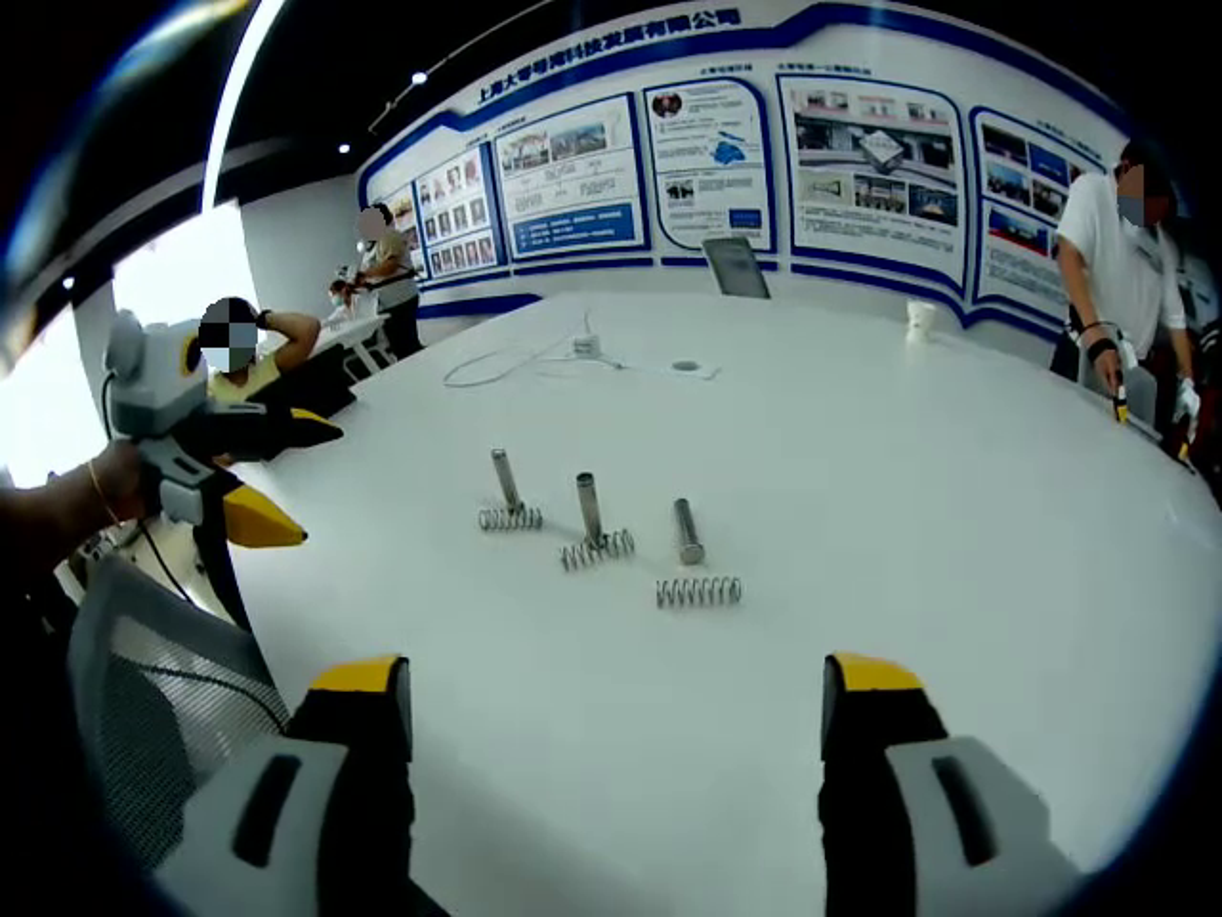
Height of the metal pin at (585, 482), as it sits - 0.055 m
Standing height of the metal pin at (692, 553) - 0.016 m
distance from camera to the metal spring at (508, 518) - 0.316 m
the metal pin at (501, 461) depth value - 0.298 m
